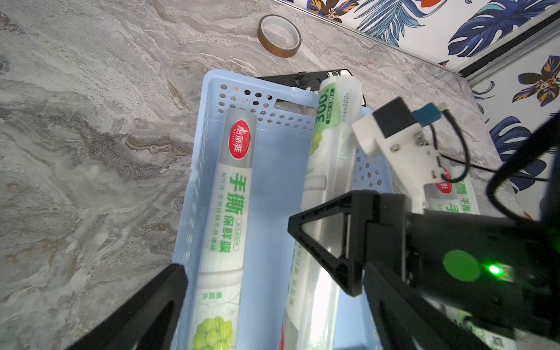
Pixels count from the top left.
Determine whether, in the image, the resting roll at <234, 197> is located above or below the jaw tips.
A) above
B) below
A

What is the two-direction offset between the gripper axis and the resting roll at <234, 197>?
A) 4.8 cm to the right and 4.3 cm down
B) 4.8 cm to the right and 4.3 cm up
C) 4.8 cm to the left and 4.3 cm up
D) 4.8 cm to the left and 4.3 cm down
D

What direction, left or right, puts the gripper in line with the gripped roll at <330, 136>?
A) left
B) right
B

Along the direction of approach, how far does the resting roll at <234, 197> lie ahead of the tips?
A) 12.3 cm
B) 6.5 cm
A

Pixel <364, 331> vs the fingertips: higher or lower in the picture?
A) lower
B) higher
A

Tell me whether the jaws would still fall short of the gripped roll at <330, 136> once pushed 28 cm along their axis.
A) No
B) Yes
A

